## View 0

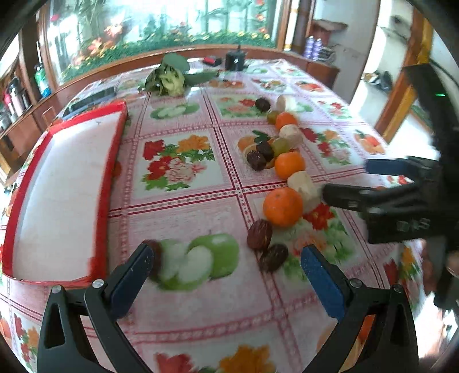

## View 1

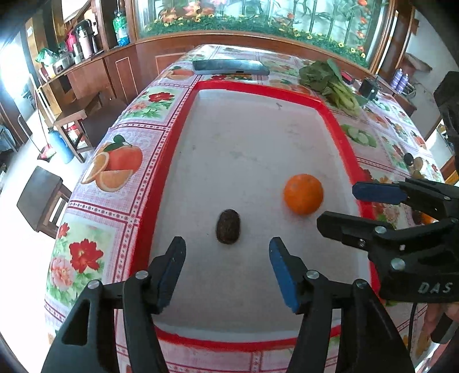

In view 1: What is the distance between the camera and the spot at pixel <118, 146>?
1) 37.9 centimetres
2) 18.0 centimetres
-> 2
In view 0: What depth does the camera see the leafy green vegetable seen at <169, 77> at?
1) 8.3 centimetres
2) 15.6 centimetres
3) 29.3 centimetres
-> 3
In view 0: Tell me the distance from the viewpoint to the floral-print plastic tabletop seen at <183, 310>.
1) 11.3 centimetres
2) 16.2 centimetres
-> 1
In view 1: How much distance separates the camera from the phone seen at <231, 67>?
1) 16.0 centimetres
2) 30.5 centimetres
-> 2
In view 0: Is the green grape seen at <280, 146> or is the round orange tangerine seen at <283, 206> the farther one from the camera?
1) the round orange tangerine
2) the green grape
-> 2
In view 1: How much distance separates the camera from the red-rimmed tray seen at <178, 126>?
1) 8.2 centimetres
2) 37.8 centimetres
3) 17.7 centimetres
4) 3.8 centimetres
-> 3
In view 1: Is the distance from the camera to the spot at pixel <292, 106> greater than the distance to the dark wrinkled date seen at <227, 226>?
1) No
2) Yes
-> 2
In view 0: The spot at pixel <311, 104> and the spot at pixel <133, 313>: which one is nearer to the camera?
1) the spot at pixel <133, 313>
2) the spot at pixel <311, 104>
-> 1
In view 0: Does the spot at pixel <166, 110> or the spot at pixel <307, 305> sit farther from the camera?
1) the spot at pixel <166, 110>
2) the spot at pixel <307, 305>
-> 1
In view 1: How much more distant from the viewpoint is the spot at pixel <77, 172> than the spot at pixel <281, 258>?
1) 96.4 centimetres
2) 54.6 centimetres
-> 1
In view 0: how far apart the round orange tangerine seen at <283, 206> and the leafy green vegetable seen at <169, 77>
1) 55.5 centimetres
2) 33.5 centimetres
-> 2
